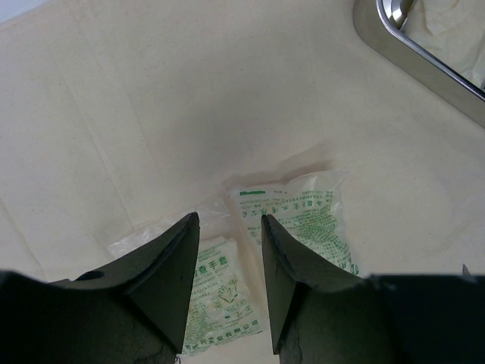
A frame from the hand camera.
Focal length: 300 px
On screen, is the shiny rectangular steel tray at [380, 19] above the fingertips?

yes

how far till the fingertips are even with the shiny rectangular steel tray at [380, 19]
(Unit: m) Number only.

0.146

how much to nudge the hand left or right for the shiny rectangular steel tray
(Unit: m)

right 0.102

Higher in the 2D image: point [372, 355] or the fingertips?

the fingertips

